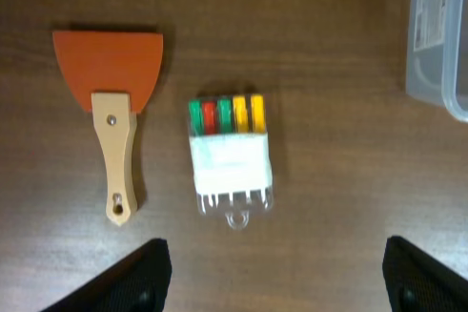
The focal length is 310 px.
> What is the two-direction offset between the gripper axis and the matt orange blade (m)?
Left by 0.150 meters; up by 0.017 meters
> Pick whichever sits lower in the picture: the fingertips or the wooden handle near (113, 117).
The fingertips
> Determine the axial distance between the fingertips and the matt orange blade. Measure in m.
About 0.208 meters
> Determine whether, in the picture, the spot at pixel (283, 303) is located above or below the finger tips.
Below
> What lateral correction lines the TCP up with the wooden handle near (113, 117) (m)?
Left by 0.153 meters
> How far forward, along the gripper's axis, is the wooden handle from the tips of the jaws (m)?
About 0.196 meters
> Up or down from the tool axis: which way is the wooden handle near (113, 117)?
Down
